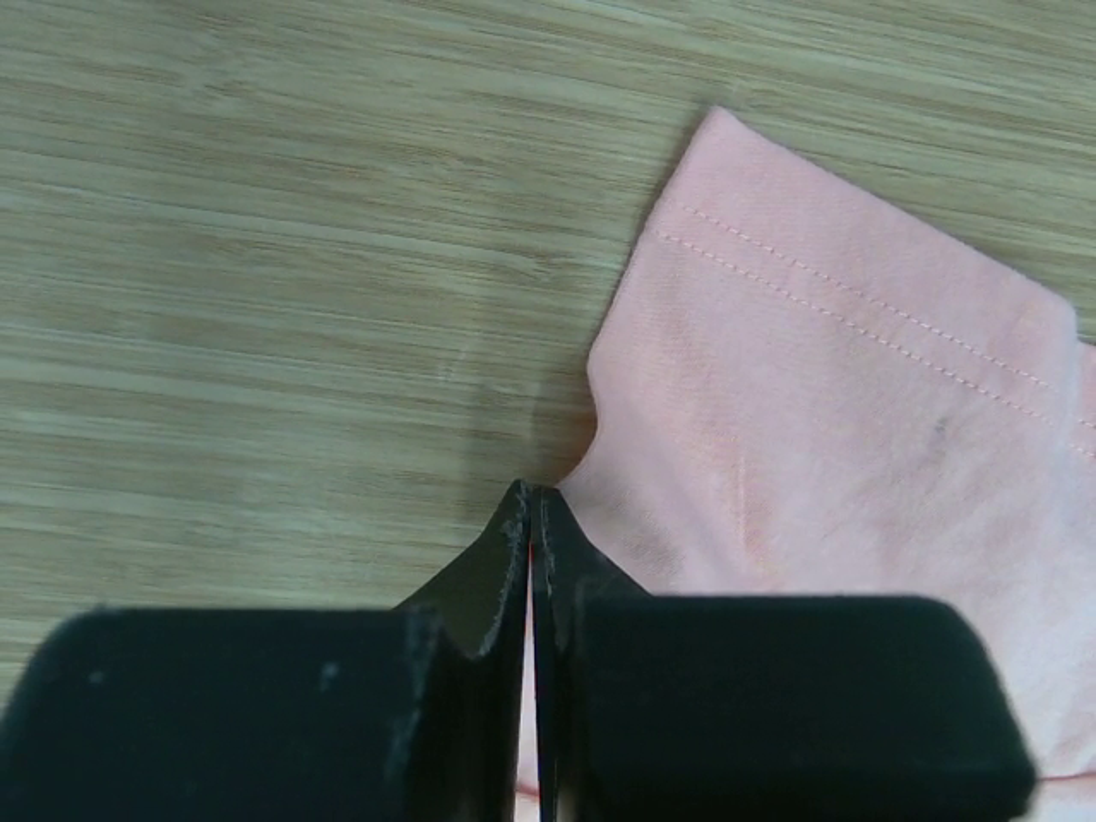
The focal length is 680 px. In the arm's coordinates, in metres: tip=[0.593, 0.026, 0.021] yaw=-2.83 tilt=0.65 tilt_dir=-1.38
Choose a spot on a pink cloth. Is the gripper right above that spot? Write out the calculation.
Pink cloth: pixel (846, 403)
Spot straight below the gripper: (533, 493)
Gap right in the picture ≈ 0.072 m
Gap up in the picture ≈ 0.020 m
Picture right, in the arm's axes = (cos(yaw), sin(yaw)) = (cos(-2.83), sin(-2.83)) = (-0.952, -0.307)
Picture up, in the arm's axes = (-sin(yaw), cos(yaw)) = (0.307, -0.952)
Move = gap right * picture right + gap up * picture up = 0.072 * (-0.952, -0.307) + 0.020 * (0.307, -0.952) = (-0.062, -0.041) m
New position = tip + move = (0.593, 0.026) + (-0.062, -0.041) = (0.531, -0.015) m
Length of the move = sqrt((-0.062)^2 + (-0.041)^2) = 0.074 m
Lined up (within 0.02 m)? 0.074 >= 0.02, so no
